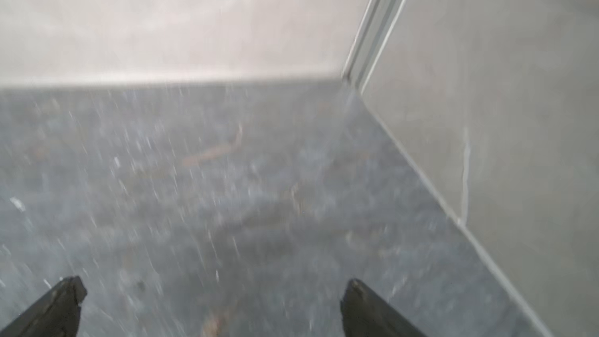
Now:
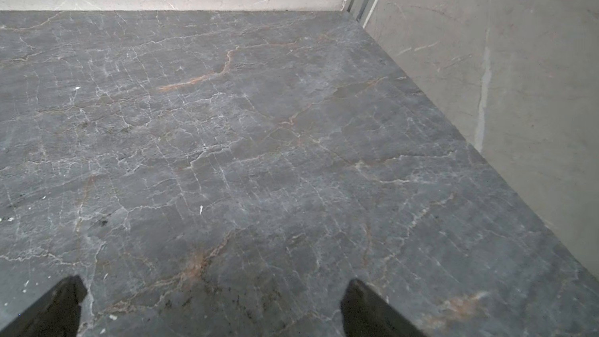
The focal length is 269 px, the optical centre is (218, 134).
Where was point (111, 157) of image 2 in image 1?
[145, 225]
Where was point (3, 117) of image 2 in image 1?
[60, 189]
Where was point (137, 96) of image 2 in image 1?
[164, 169]
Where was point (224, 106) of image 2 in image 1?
[236, 177]
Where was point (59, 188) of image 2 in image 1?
[106, 254]
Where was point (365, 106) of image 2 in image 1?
[358, 177]
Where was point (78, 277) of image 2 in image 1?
[123, 332]
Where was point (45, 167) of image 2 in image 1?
[95, 234]
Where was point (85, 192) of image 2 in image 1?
[126, 258]
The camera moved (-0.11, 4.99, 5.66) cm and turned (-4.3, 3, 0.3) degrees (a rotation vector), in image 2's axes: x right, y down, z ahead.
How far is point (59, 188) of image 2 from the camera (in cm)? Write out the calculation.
Match in image 1: (106, 254)
Lens distortion: small, but non-square pixels can throw off triangulation
Estimated depth ≈ 19.7 cm
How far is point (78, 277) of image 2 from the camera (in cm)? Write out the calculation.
Match in image 1: (123, 332)
Lens distortion: small, but non-square pixels can throw off triangulation
Estimated depth ≈ 16.1 cm
